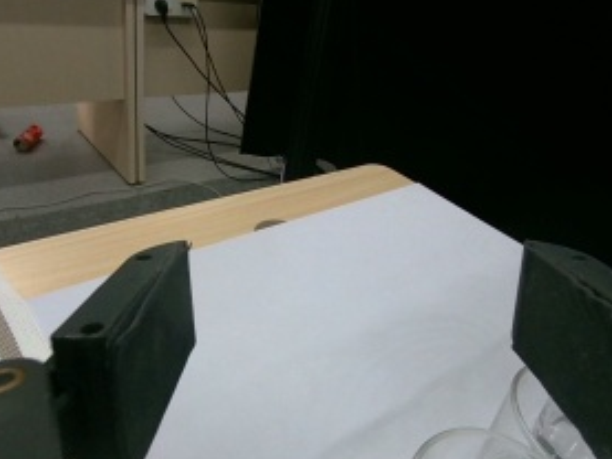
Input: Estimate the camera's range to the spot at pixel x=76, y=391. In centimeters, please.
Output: About 6.6 cm from the camera.
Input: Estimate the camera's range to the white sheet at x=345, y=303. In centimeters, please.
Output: About 38.8 cm from the camera.
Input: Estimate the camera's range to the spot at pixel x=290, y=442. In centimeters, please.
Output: About 27.4 cm from the camera.
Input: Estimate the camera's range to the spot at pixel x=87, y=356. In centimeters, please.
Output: About 6.5 cm from the camera.
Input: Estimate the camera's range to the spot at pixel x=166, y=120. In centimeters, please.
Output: About 232.8 cm from the camera.
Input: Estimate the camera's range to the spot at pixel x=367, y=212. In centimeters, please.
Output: About 52.2 cm from the camera.
